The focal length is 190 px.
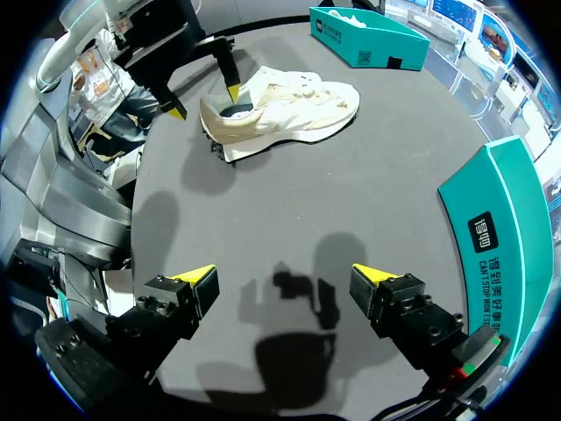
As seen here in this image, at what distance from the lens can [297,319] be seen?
21.6 cm

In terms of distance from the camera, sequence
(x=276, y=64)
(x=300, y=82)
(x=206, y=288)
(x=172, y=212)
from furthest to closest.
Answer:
(x=276, y=64) → (x=172, y=212) → (x=300, y=82) → (x=206, y=288)

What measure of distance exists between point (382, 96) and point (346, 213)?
322 millimetres

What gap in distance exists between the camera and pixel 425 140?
0.959 feet

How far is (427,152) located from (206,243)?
443 mm

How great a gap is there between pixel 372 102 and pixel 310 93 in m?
0.191

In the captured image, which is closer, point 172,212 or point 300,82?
point 300,82

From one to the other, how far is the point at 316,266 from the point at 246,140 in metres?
0.221

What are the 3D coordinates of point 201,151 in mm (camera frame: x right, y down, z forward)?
(-170, -103, 345)

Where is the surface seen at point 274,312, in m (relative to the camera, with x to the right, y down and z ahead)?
(-0.013, 0.153, 0.223)

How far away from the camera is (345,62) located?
0.421 m

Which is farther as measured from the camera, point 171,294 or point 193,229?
point 193,229

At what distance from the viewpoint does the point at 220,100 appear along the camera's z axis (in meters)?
0.261

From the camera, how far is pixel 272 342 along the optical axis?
0.206 metres

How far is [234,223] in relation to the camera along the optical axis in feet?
0.916

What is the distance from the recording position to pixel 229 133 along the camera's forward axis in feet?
0.875

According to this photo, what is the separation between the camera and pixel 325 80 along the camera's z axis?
38.8 centimetres

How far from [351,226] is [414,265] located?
0.395 feet

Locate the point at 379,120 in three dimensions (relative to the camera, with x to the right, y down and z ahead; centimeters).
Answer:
(19.8, -16.8, 32.2)

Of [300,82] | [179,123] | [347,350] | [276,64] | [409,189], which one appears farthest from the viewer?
[276,64]

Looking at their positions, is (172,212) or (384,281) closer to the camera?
(384,281)

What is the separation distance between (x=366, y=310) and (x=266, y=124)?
0.263 metres

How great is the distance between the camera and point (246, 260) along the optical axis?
256 millimetres
